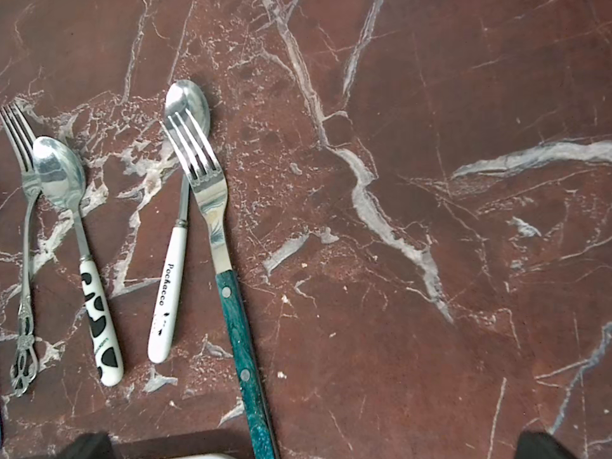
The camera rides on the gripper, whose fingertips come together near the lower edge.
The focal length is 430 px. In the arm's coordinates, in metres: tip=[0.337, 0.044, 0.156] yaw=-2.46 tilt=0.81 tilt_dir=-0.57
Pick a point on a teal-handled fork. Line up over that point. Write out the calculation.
Teal-handled fork: pixel (195, 151)
Where the gripper would land: (398, 392)
Error right in the image ≈ -0.127 m
Error up in the image ≈ 0.139 m
Image right, in the arm's axes = (cos(yaw), sin(yaw)) = (cos(-2.46), sin(-2.46)) = (-0.777, -0.630)
Image up, in the arm's axes = (-sin(yaw), cos(yaw)) = (0.630, -0.777)
Move = error right * image right + error up * image up = -0.127 * (-0.777, -0.630) + 0.139 * (0.630, -0.777) = (0.186, -0.028) m
Target = tip + move = (0.337, 0.044) + (0.186, -0.028) = (0.523, 0.016) m
Distance to move = sqrt(0.186^2 + (-0.028)^2) = 0.188 m
Already lined up (within 0.02 m)? 0.188 >= 0.02, so no
